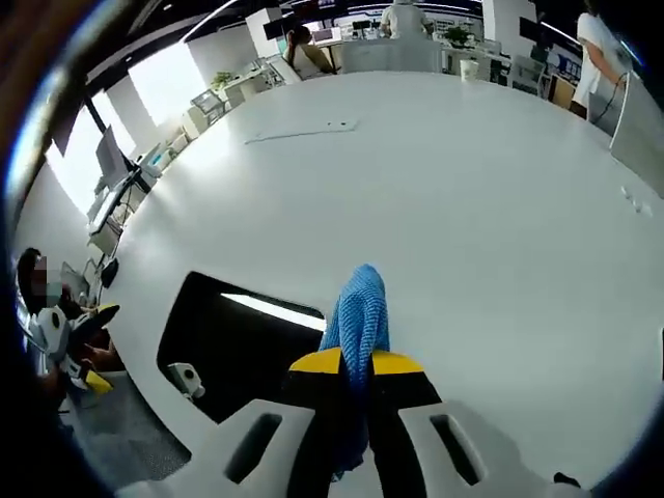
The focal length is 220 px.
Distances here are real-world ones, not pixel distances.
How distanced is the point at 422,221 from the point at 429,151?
0.150 metres

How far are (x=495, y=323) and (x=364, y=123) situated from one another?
40.9cm

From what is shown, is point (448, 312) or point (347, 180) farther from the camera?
point (347, 180)

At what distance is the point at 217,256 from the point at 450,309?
0.943 feet

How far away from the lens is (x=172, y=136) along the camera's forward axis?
2.819 metres

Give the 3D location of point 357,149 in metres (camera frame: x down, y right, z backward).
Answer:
(-0.169, 0.023, -0.332)

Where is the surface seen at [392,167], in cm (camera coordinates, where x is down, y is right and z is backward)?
(-12.1, 7.0, -29.0)

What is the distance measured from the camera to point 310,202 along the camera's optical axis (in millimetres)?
279

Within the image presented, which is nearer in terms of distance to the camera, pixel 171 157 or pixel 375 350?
pixel 375 350

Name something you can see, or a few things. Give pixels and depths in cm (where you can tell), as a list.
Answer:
- mirror (223, 341)
- thin flat sheet (300, 131): 42.1 cm
- cloth (359, 306): 10.1 cm

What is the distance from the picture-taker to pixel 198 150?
0.569m

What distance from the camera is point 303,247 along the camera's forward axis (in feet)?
0.791

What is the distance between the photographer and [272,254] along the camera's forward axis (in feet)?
0.803

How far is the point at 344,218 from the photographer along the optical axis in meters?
0.252

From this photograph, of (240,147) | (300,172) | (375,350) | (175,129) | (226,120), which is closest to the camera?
(375,350)

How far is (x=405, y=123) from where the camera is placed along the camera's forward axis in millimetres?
365

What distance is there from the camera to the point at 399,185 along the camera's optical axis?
0.877 ft
